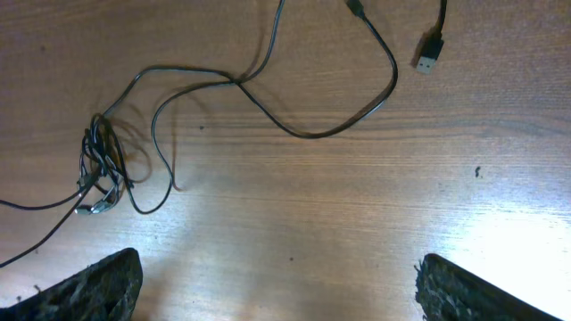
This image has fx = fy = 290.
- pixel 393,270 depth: 12.8 inches
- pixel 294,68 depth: 11.7 inches
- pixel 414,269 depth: 12.5 inches
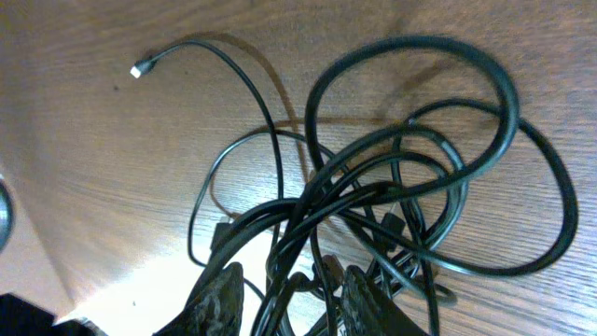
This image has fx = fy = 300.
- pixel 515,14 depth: 4.2 inches
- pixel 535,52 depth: 4.2 inches
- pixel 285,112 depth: 7.1 inches
